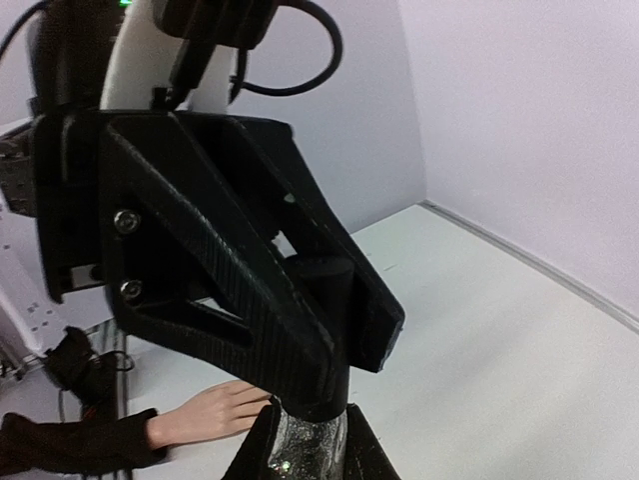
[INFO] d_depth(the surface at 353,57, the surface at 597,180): 231 mm
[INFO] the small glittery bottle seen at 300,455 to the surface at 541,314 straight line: 502 mm
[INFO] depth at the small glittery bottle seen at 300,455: 69 mm
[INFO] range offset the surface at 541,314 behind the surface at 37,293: 58 mm
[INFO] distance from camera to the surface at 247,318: 69 mm
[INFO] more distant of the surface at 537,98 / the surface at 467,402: the surface at 537,98
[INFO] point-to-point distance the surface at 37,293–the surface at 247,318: 480 mm
